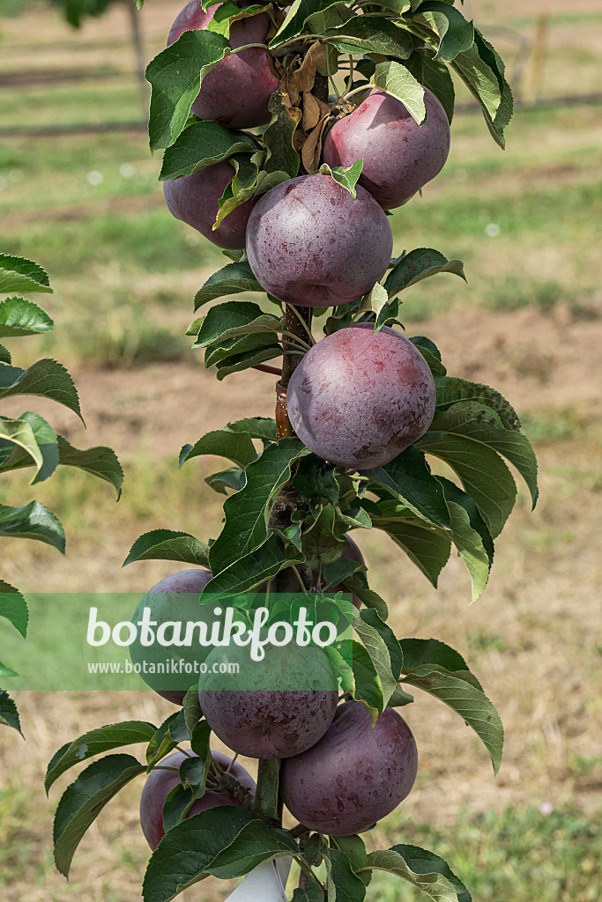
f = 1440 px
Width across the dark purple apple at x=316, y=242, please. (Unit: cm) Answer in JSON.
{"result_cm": 7.9}
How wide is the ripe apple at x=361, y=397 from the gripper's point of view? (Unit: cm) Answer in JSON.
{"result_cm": 7.9}
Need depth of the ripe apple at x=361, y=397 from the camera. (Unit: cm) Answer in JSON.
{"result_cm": 77.3}
